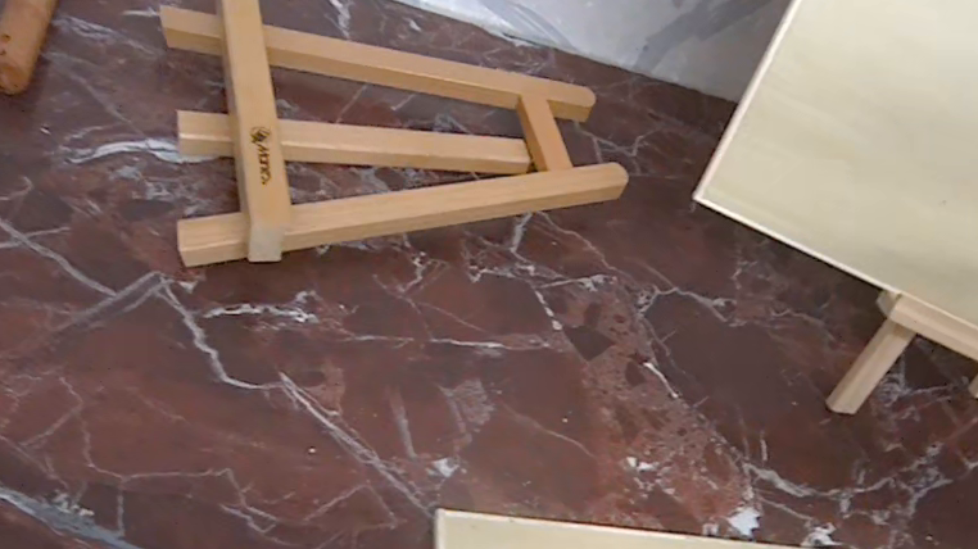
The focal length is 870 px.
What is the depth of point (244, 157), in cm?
43.5
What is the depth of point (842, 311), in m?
0.617
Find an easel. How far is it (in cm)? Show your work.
Position in the image: (539, 180)
Edge pixels: (178, 114), (576, 85)
Span in pixels = sqrt((576 - 178)^2 + (114 - 85)^2) = 399 px
Real span: about 25.6 cm
Depth = focal length * real span / span in pixels = 870 * 25.6 / 399 = 55.8 cm
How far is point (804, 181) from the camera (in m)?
0.480
